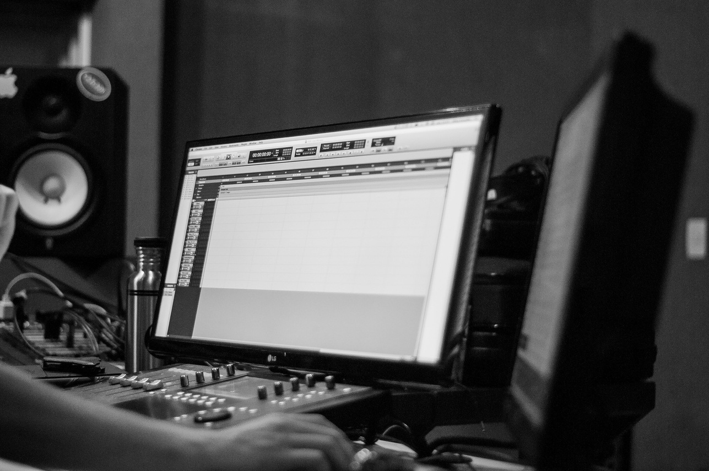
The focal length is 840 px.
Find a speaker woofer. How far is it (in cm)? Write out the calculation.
Position in the image: (53, 189)
Edge pixels: (44, 144), (62, 234)
Span in pixels = sqrt((62 - 44)**2 + (234 - 144)**2) = 92 px
Real span ~ 21.5 cm
Distance from the camera = focal length * real span / span in pixels = 840 * 21.5 / 92 = 196.3 cm
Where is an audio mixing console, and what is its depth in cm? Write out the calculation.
Position in the image: (232, 395)
Edge pixels: (68, 389), (388, 406)
Span in pixels = sqrt((388 - 68)**2 + (406 - 389)**2) = 320 px
Real span ~ 41.7 cm
Distance from the camera = focal length * real span / span in pixels = 840 * 41.7 / 320 = 109.5 cm
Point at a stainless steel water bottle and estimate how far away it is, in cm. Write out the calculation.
Position in the image: (142, 302)
Edge pixels: (135, 370), (150, 237)
Span in pixels = sqrt((150 - 135)**2 + (370 - 237)**2) = 134 px
Real span ~ 23.1 cm
Distance from the camera = focal length * real span / span in pixels = 840 * 23.1 / 134 = 144.8 cm
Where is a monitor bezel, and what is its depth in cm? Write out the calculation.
Position in the image: (348, 362)
Edge pixels: (153, 354), (499, 121)
Span in pixels = sqrt((499 - 153)**2 + (354 - 121)**2) = 417 px
Real span ~ 53.4 cm
Distance from the camera = focal length * real span / span in pixels = 840 * 53.4 / 417 = 107.6 cm
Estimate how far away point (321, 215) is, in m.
1.19
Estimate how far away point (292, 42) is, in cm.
256.3
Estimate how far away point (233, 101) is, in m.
2.58
